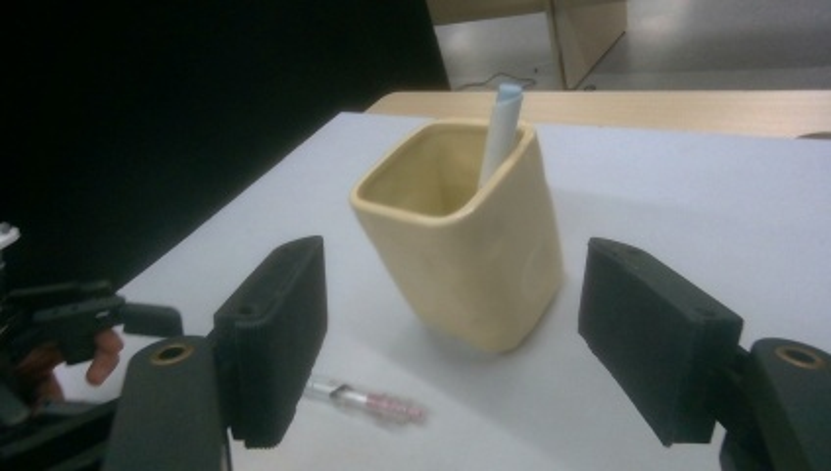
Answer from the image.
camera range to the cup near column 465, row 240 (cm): 18.9
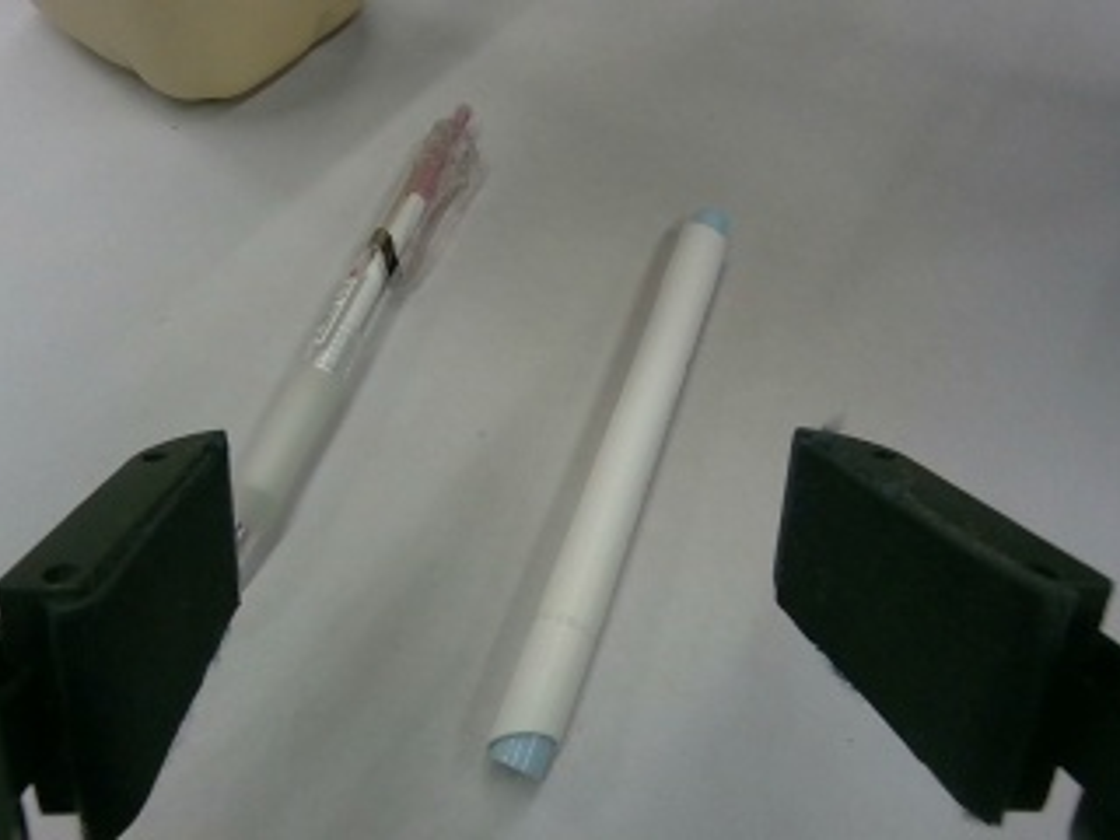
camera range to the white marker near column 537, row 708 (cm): 14.2
